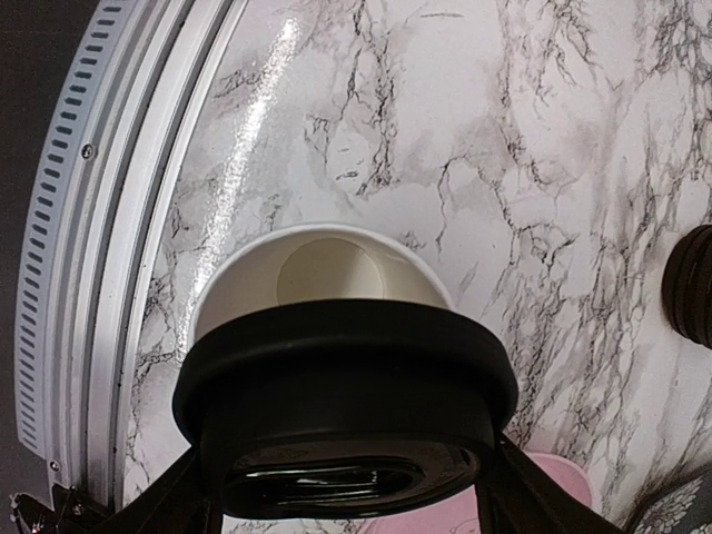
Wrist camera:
What's the camera depth reading for the spot at <345, 393>?
(A) 3.0 centimetres
(B) 6.5 centimetres
(B) 6.5 centimetres
Need depth of the spot at <625, 443> from the camera.
(A) 14.3 centimetres
(B) 8.4 centimetres
(C) 4.9 centimetres
(D) 24.2 centimetres
(D) 24.2 centimetres
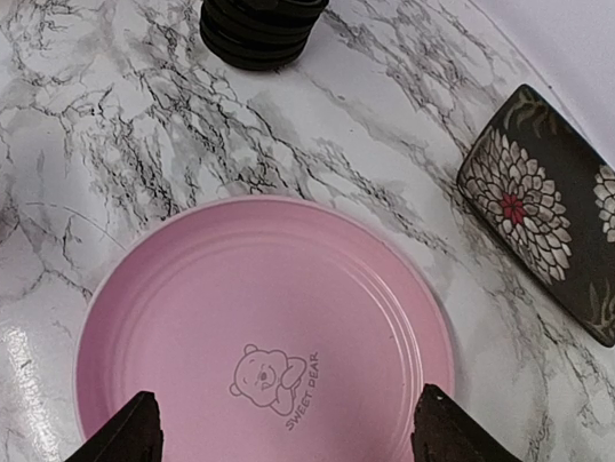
What's the camera depth reading for the spot at <586, 247>?
(A) 95.2 centimetres
(B) 28.8 centimetres
(C) 52.4 centimetres
(B) 28.8 centimetres
Need depth of the spot at <221, 294> from the camera.
(A) 21.5 centimetres
(B) 15.1 centimetres
(A) 21.5 centimetres
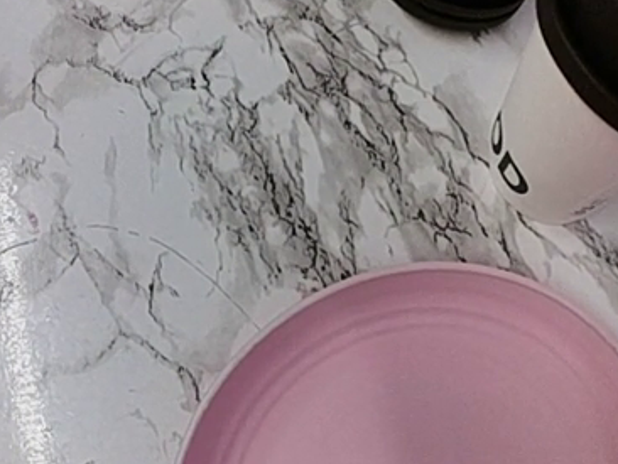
What's the camera depth reading for the spot at <201, 66>?
(A) 15.2 centimetres
(B) 4.6 centimetres
(C) 27.6 centimetres
(D) 8.4 centimetres
(C) 27.6 centimetres
Need depth of the spot at <211, 275> from the camera.
(A) 5.9 centimetres
(B) 49.2 centimetres
(C) 11.9 centimetres
(D) 24.2 centimetres
(D) 24.2 centimetres
